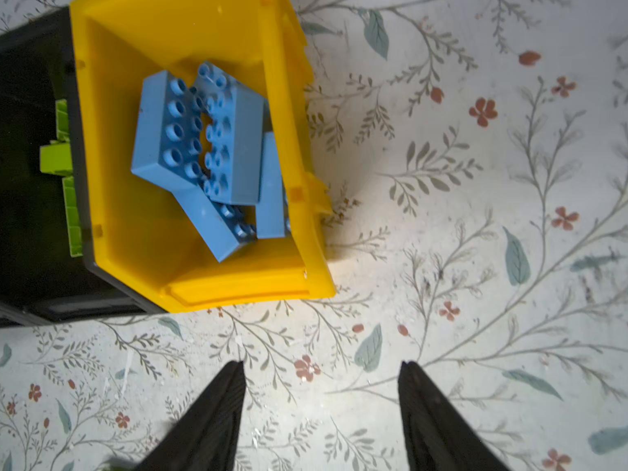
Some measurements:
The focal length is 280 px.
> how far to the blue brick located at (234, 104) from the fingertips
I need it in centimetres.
around 14.3 centimetres
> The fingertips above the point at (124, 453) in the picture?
yep
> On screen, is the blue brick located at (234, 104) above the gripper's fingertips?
yep
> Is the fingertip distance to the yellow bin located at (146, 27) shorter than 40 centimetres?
yep
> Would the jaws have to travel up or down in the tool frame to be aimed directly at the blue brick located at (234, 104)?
up
